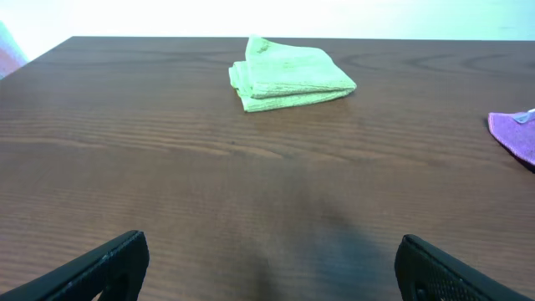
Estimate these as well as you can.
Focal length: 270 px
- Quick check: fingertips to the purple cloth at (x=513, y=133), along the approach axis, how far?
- 0.228 metres ahead.
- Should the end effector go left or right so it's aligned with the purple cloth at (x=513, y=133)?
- From what I can see, right.
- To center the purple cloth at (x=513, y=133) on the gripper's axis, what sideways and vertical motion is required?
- Shift 0.293 metres right and 0.051 metres down.
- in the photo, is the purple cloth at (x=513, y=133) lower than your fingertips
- No.
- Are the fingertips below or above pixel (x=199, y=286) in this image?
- The fingertips appear above pixel (x=199, y=286) in the image.
